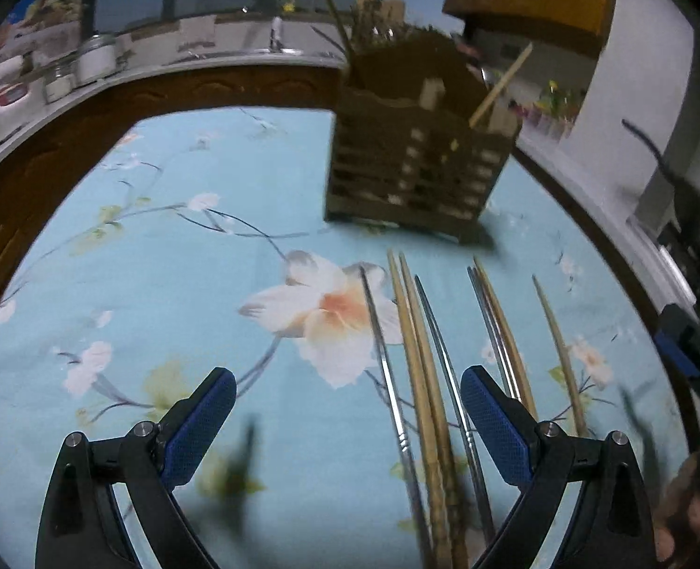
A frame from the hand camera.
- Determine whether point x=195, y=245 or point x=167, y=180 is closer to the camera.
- point x=195, y=245
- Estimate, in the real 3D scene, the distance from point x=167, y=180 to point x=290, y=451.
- about 29.5 centimetres
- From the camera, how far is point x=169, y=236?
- about 20.6 centimetres
